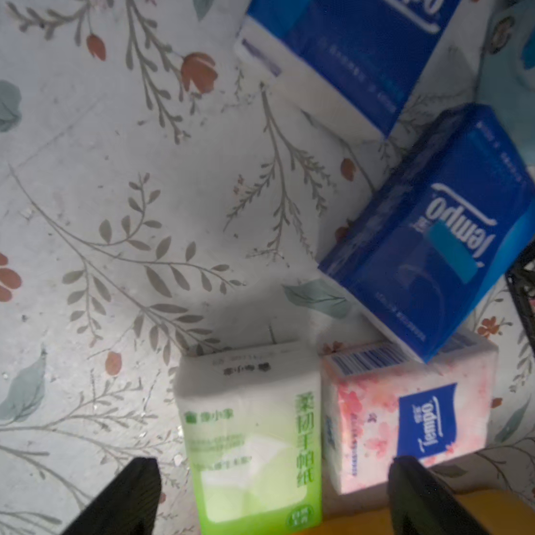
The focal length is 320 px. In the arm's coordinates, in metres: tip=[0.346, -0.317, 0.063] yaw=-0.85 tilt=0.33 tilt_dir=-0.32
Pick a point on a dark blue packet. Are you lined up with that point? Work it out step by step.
Dark blue packet: pixel (432, 235)
Spot straight below the gripper: (252, 428)
Error right in the image ≈ 0.063 m
Error up in the image ≈ 0.060 m
Image right, in the arm's axes = (cos(yaw), sin(yaw)) = (cos(-0.85), sin(-0.85)) = (0.660, -0.751)
Image up, in the arm's axes = (-sin(yaw), cos(yaw)) = (0.751, 0.660)
Move = error right · image right + error up · image up = 0.063 · (0.660, -0.751) + 0.060 · (0.751, 0.660) = (0.087, -0.008) m
Target = tip + move = (0.346, -0.317) + (0.087, -0.008) = (0.433, -0.325) m
Distance to move = √(0.087² + (-0.008)²) = 0.087 m
Lined up (within 0.02 m)? 0.087 ≥ 0.02, so no
